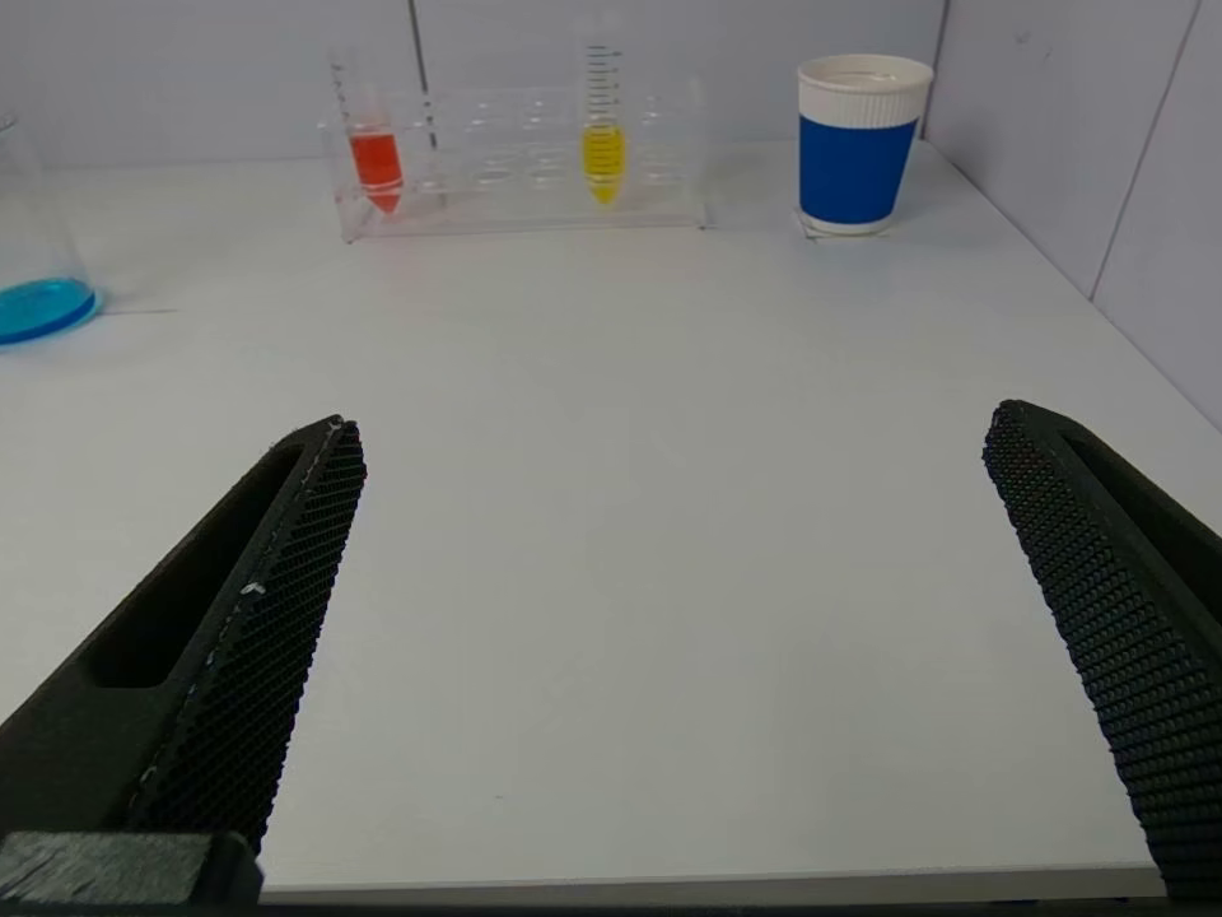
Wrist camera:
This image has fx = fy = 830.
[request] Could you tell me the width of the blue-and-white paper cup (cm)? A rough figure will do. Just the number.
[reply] 6
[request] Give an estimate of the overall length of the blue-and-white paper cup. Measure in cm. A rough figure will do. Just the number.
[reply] 11
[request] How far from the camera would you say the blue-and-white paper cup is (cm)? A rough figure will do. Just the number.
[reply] 45
